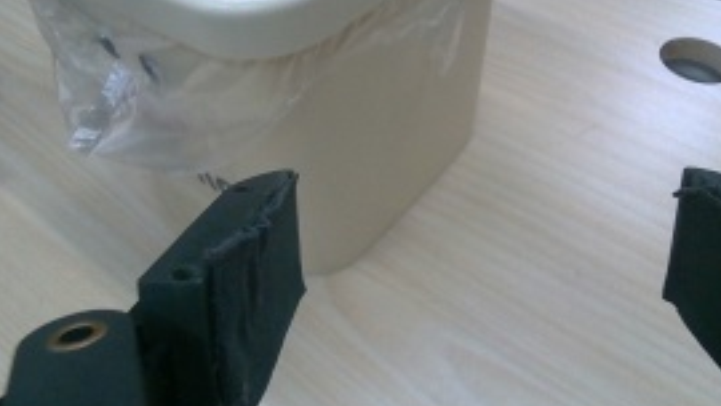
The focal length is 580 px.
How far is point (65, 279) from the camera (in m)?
0.266
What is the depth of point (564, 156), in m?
0.321
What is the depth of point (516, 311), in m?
0.256
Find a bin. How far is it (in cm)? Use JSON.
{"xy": [308, 76], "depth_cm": 17.9}
